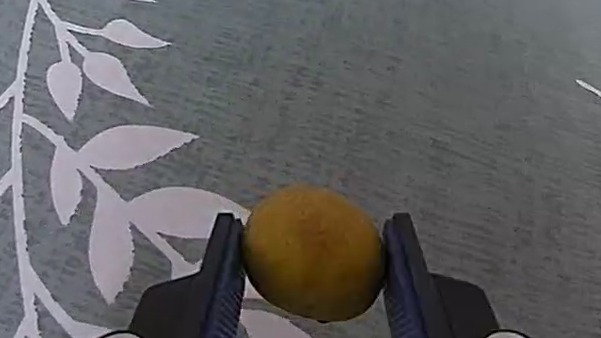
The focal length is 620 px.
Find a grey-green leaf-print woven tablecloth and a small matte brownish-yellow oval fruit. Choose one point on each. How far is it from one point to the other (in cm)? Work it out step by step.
Grey-green leaf-print woven tablecloth: pixel (416, 46), depth ≈ 27.5 cm
Small matte brownish-yellow oval fruit: pixel (313, 263), depth ≈ 11.0 cm
Offset in the image plane ≈ 6.8 cm
Depth offset = 27.5 - 11.0 = 16.5 cm
Straight-line distance = √(offset in the image plane² + depth offset²) = √(6.8² + 16.5²) = 17.8 cm
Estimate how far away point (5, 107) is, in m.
0.187
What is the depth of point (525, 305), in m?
0.184
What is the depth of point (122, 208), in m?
0.174
